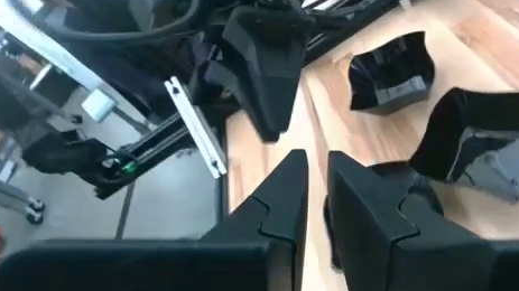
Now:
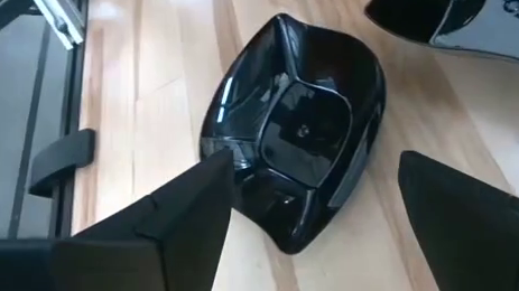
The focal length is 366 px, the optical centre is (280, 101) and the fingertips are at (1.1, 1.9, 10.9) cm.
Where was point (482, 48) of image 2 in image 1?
[469, 183]
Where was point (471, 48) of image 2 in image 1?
[464, 183]
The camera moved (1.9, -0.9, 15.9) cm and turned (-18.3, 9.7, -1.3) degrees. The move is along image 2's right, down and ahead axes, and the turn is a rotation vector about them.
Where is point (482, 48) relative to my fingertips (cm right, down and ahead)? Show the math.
Match in image 1: (469, 183)
Lens distortion: small
Corrected for the turn = (469, 183) rotated by (18.3, -9.7, 1.3) degrees = (393, 66)
Disparity in x = 393 - 482 = -89 px
Pixels from centre = 393 - 280 = 113 px
Depth = (focal length * move right - pixels from centre * move ahead) / disparity = (366 * 1.9 - 113 * 15.9) / (-89) = (695.4 - 1796.7) / (-89) = -1101.3 / (-89) = 12.4 cm
Right of the camera = (x - centre x) * depth / focal length = (482 - 280) * 12.4 / 366 = 6.8 cm
Down from the camera = (y - centre y) * depth / focal length = (48 - 101) * 12.4 / 366 = -1.8 cm
Offset = (right, down, depth) - fingertips = (6.8, -1.8, 12.4) - (1.1, 1.9, 10.9) = (5.7, -3.7, 1.5) cm
Between the fingers? no
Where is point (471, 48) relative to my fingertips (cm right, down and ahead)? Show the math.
Match in image 1: (464, 183)
Lens distortion: small
Corrected for the turn = (464, 183) rotated by (18.3, -9.7, 1.3) degrees = (388, 66)
Disparity in x = 388 - 471 = -83 px
Pixels from centre = 388 - 280 = 108 px
Depth = (focal length * move right - pixels from centre * move ahead) / disparity = (366 * 1.9 - 108 * 15.9) / (-83) = (695.4 - 1717.2) / (-83) = -1021.8 / (-83) = 12.3 cm
Right of the camera = (x - centre x) * depth / focal length = (471 - 280) * 12.3 / 366 = 6.4 cm
Down from the camera = (y - centre y) * depth / focal length = (48 - 101) * 12.3 / 366 = -1.8 cm
Offset = (right, down, depth) - fingertips = (6.4, -1.8, 12.3) - (1.1, 1.9, 10.9) = (5.3, -3.7, 1.4) cm
Between the fingers? no
